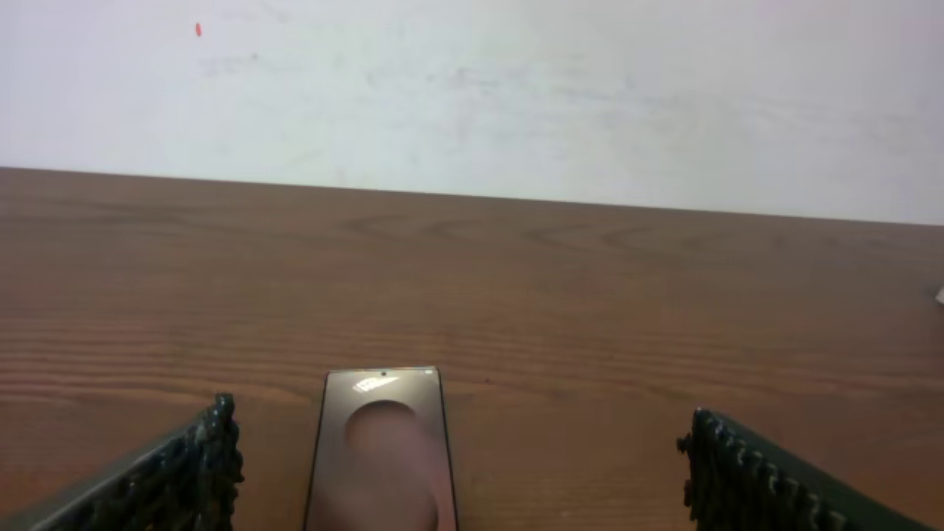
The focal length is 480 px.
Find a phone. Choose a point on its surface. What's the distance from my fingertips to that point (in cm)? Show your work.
Where the fingertips would meet: pixel (471, 435), depth ~ 9.5 cm
Phone: pixel (381, 488), depth ~ 26.0 cm
Forward = object depth - fingertip depth = 26.0 - 9.5 = 16.5 cm
Right of the fingertips ~ -5.1 cm
Down from the fingertips ~ 8.8 cm
Total distance = sqrt(forward**2 + right**2 + down**2) = sqrt(16.5**2 + (-5.1)**2 + 8.8**2) = 19.4 cm
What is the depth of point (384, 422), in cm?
29.5
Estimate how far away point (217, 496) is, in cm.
8.8
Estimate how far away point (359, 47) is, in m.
0.52
